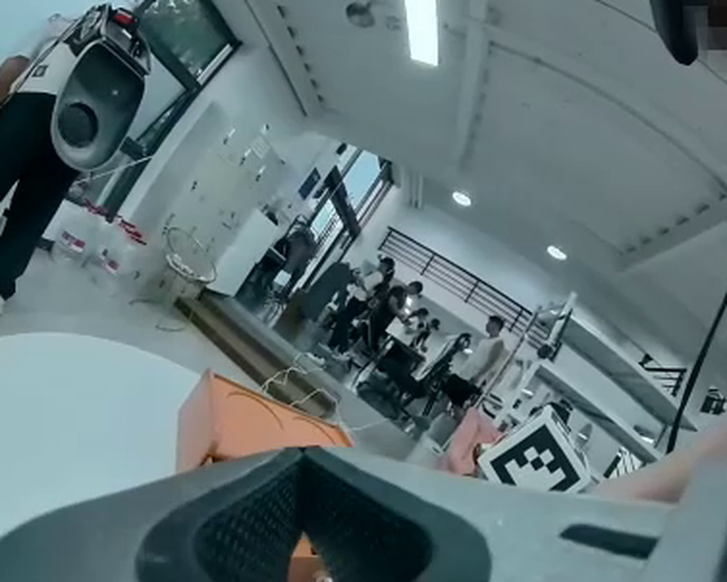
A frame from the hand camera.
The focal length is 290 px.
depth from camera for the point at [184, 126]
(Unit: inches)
approx. 87.4 inches
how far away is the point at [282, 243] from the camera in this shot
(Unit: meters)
approx. 4.624 meters
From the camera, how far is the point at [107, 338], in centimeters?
approx. 129.2 centimeters
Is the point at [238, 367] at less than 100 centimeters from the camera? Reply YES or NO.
NO
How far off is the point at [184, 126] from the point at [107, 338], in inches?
approx. 82.9 inches
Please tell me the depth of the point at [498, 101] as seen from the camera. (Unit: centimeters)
approx. 213.9 centimeters
